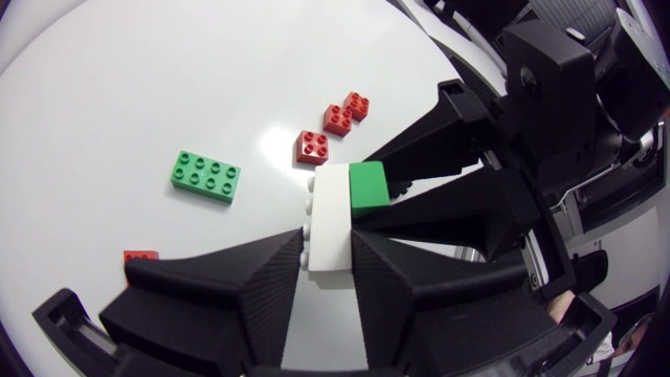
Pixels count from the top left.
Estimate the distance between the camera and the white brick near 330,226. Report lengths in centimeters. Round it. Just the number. 12
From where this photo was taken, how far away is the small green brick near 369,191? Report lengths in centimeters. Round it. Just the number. 12
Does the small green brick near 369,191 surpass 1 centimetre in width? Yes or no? Yes.
